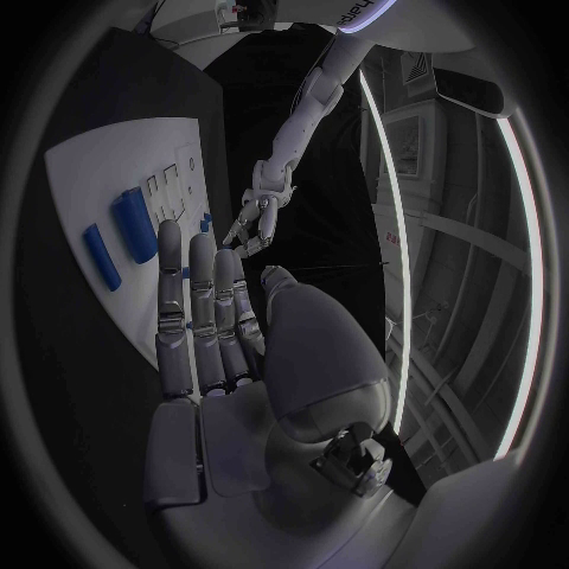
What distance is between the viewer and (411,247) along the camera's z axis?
1.860 m

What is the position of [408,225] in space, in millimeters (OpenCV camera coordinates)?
(1881, -690, 1849)

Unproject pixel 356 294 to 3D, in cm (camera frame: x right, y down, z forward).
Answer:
(41.4, 4.4, 81.6)

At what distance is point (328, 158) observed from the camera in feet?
2.889

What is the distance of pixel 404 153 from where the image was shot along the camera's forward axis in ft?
5.981

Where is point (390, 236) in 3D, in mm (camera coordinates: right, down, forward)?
(1936, -675, 2376)

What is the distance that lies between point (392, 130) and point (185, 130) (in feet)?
11.140

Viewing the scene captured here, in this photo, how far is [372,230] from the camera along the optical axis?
0.856 meters

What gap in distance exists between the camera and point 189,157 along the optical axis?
252 mm

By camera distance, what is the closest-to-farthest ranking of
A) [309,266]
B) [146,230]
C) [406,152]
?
[146,230], [309,266], [406,152]

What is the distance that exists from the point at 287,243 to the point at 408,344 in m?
1.261

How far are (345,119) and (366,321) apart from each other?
1253 mm

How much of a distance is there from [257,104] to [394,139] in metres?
2.761

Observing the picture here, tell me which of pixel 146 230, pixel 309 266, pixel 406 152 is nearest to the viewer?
pixel 146 230

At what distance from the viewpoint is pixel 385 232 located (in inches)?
96.94

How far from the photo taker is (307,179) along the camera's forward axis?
2.712ft

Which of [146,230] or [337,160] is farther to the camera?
[337,160]

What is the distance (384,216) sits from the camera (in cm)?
246.8

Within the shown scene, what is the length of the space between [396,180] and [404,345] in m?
1.234

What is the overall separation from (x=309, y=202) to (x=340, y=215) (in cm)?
18.9

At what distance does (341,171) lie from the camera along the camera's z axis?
89.8 centimetres
